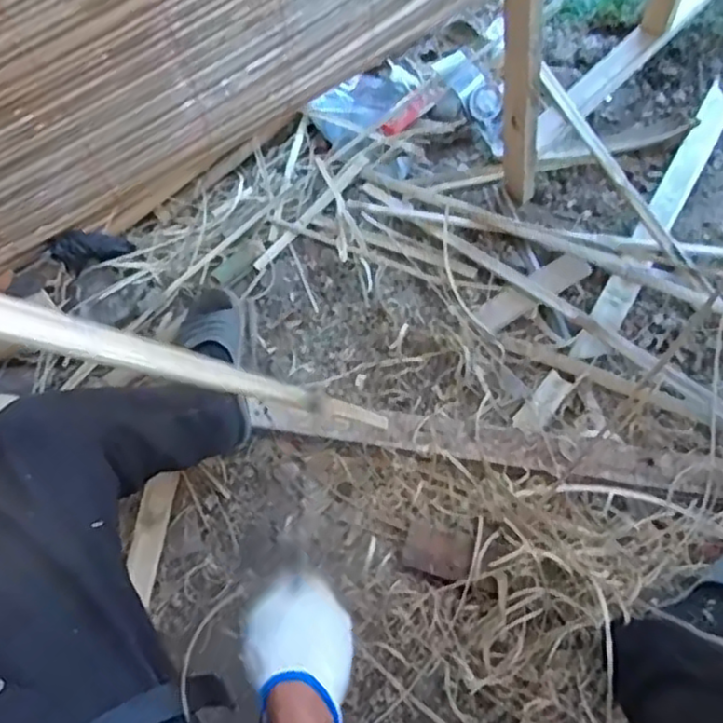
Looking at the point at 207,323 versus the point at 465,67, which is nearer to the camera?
the point at 207,323

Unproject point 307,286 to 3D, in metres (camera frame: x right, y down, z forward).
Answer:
(-0.090, -0.126, 1.143)

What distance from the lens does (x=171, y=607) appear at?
91.2 centimetres

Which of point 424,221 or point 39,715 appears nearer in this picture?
point 39,715

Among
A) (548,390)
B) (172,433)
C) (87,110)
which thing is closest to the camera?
(172,433)

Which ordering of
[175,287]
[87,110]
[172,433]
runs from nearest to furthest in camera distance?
[172,433], [87,110], [175,287]

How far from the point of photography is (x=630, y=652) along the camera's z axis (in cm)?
70.4

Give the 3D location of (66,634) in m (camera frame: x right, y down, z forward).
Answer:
(-0.213, 0.197, 0.490)

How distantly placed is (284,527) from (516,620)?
0.332 m

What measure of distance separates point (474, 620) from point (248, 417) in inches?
16.59

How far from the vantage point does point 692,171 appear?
121.0cm

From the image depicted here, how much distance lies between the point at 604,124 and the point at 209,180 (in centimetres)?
75.8

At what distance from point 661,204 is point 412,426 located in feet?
1.991

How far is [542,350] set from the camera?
104.1cm

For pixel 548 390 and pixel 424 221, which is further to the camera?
pixel 424 221

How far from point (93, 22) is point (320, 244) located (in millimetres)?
481

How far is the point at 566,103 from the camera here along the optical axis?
1.138m

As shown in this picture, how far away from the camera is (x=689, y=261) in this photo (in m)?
1.083

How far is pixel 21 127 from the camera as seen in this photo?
2.869ft

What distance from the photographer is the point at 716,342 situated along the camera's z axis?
1020 millimetres

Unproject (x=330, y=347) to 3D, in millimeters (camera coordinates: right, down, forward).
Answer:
(-50, -22, 1082)

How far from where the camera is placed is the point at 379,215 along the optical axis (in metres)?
1.178

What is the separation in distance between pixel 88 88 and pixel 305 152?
0.443 metres
